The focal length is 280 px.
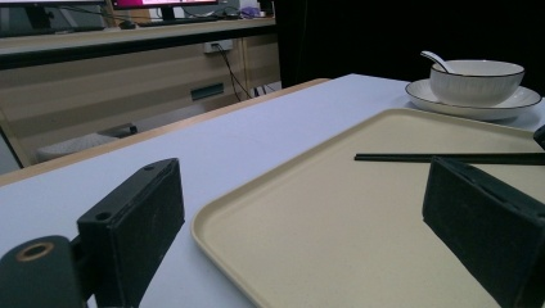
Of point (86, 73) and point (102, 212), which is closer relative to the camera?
point (102, 212)

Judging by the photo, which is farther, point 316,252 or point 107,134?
point 107,134

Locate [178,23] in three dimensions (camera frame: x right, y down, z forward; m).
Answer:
(-0.473, -0.654, 1.387)

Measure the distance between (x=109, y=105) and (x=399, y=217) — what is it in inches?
53.89

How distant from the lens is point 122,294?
63mm

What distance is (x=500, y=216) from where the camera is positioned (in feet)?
0.219

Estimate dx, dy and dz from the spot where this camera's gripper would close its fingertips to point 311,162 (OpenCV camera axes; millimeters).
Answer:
(36, 2, 214)

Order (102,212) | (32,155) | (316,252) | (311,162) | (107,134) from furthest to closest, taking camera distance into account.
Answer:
(107,134) > (32,155) > (311,162) > (316,252) > (102,212)

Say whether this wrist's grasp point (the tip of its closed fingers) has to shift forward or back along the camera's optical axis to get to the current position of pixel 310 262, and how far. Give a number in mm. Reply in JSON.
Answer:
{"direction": "forward", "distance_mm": 86}

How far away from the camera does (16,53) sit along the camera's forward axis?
81.3 centimetres

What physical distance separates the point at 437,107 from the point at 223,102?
1338 millimetres

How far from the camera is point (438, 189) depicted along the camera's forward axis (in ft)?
0.296

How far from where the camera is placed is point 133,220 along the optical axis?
2.64 inches

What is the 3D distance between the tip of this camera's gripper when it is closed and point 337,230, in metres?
0.134

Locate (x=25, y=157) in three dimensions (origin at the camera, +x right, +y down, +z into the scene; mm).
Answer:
(-1021, 12, 1141)

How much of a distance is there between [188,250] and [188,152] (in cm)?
18.5

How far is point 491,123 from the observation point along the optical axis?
1.185 ft

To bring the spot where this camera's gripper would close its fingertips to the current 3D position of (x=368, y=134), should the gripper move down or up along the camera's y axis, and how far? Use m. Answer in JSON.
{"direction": "up", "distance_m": 0.035}

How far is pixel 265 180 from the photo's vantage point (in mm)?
291

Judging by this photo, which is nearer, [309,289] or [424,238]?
[309,289]

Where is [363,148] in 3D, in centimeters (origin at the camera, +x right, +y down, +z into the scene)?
(11.4, -0.8, 35.2)

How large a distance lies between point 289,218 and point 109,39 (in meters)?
1.027

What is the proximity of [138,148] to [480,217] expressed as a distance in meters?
0.411

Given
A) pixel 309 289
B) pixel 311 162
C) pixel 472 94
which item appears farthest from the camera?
pixel 472 94

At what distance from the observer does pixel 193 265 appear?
207 mm

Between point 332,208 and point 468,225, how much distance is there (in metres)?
0.177

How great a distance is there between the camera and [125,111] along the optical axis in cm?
131.7
